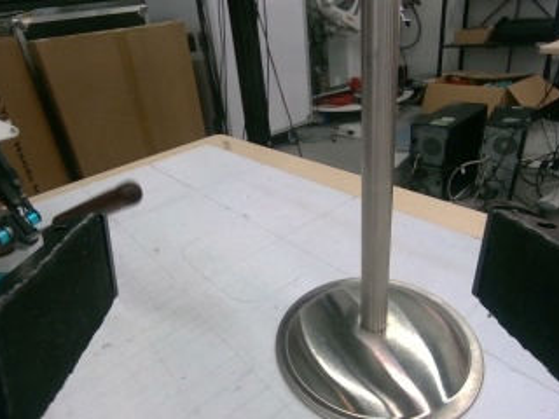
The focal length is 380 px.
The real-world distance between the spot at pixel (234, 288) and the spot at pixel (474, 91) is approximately 248 cm.
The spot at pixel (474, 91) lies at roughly 238 cm from the camera.
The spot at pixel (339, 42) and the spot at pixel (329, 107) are 61 cm apart.
